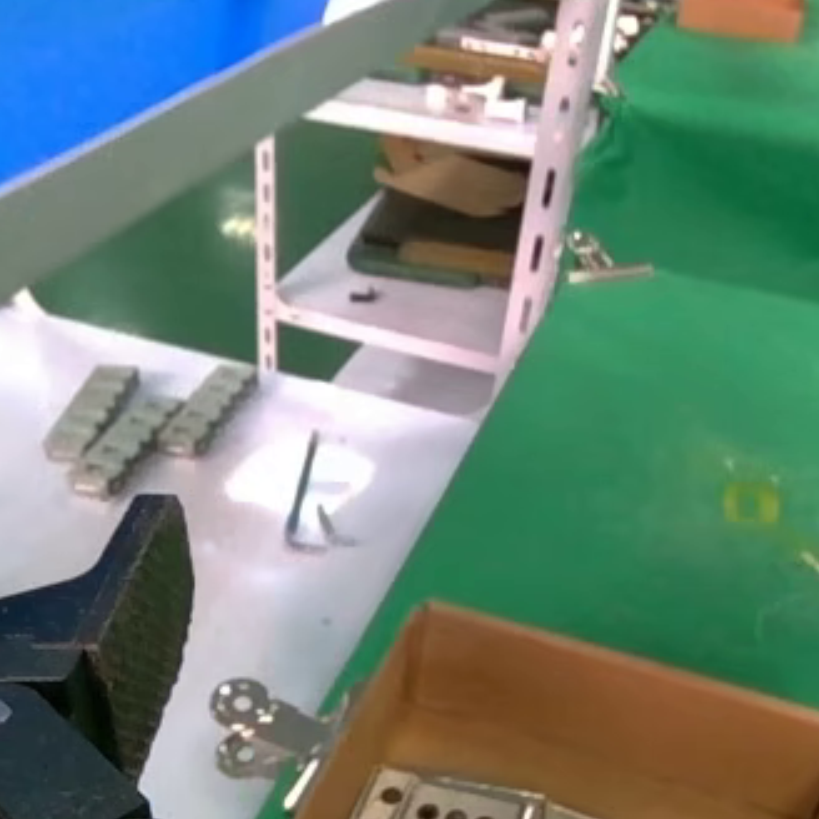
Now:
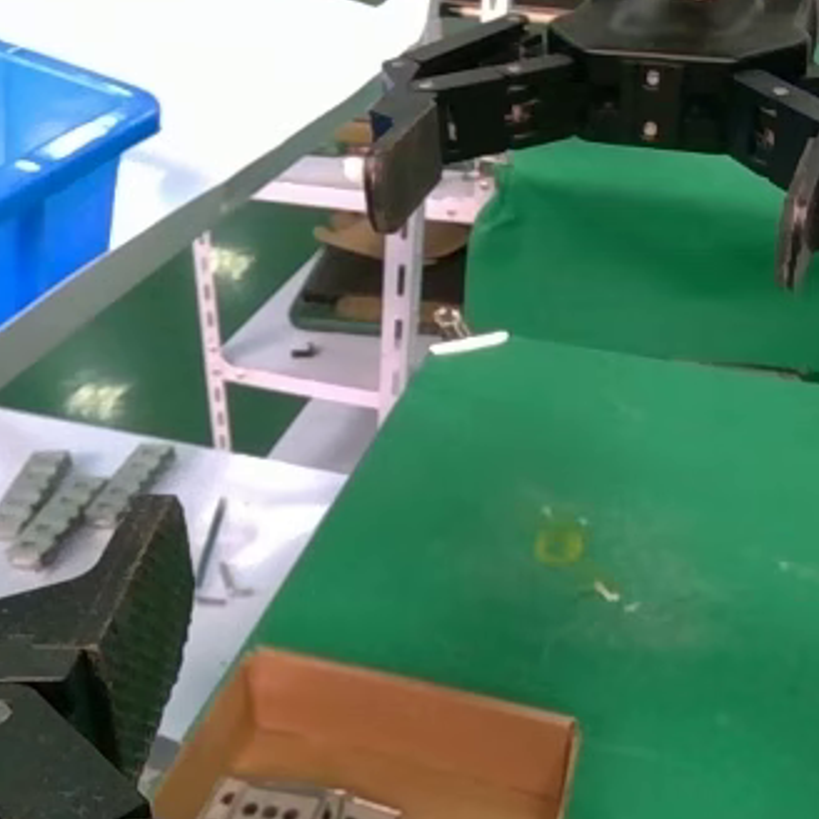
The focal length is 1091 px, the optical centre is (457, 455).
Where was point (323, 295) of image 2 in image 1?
[384, 238]
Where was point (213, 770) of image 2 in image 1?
[370, 757]
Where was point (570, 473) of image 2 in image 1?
[749, 423]
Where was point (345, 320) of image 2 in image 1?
[408, 266]
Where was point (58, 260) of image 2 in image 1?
[278, 4]
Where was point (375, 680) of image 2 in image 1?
[583, 653]
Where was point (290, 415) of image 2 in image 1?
[337, 366]
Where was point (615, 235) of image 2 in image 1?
[734, 181]
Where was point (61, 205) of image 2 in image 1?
out of view
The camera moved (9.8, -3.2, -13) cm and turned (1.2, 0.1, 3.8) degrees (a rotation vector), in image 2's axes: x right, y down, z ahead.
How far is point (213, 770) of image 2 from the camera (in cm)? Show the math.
Same point in image 1: (370, 757)
Lens distortion: small
Without the rotation = (370, 757) rotated by (-1.2, -0.1, -3.8) degrees = (389, 787)
Disparity in x = 389 - 213 = 176 px
Pixels from centre = 389 - 457 = -68 px
Depth = (focal length × move right - pixels from centre × move ahead) / disparity = (1091 × 9.8 - (-68) × (-13)) / 176 = (10691.8 - 884) / 176 = 9807.8 / 176 = 55.7 cm
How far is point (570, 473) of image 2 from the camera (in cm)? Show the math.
Same point in image 1: (749, 423)
Lens distortion: small
Without the rotation = (749, 423) rotated by (-1.2, -0.1, -3.8) degrees = (745, 427)
Disparity in x = 745 - 570 = 175 px
Pixels from centre = 745 - 457 = 288 px
Depth = (focal length × move right - pixels from centre × move ahead) / disparity = (1091 × 9.8 - 288 × (-13)) / 175 = (10691.8 - (-3744)) / 175 = 14435.8 / 175 = 82.5 cm
